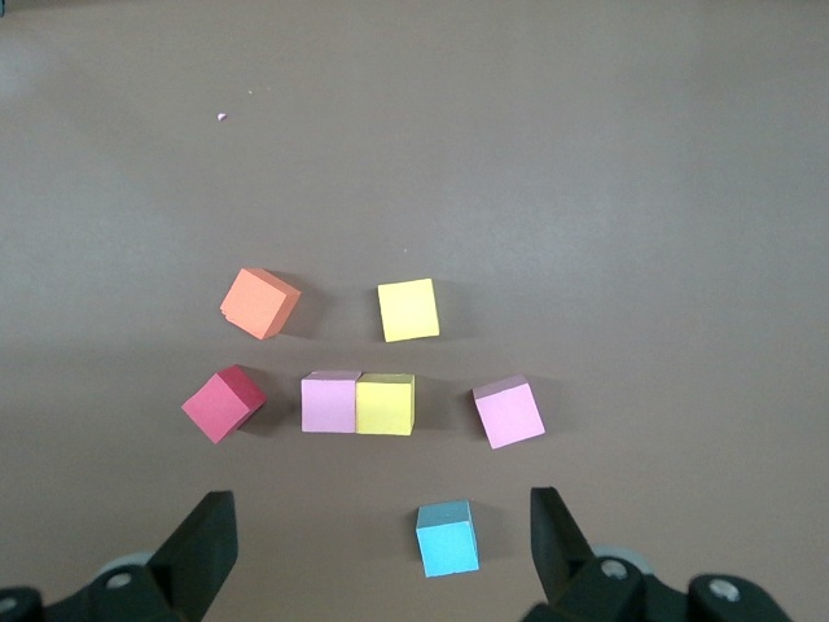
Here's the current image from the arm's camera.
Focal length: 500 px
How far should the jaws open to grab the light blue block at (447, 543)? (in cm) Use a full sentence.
A gripper closing on the light blue block at (447, 543) needs an opening of about 6.3 cm.
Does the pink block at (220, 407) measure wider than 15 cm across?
No
